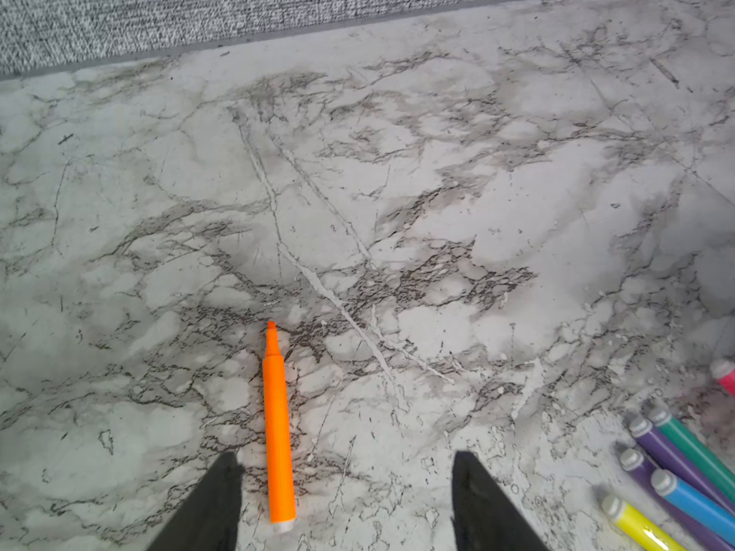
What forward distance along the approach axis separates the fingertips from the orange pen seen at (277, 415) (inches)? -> around 4.8 in
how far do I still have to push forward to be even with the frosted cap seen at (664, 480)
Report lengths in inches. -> around 3.7 in
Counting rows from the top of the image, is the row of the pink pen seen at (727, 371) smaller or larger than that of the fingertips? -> smaller
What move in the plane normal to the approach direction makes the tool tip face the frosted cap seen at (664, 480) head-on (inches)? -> right 7.9 in; down 5.7 in
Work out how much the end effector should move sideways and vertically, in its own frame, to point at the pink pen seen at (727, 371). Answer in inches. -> right 10.5 in; down 4.2 in
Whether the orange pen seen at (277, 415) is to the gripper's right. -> no
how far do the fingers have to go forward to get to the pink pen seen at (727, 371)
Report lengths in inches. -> around 5.7 in
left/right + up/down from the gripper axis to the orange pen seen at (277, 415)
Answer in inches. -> left 1.7 in; down 4.8 in
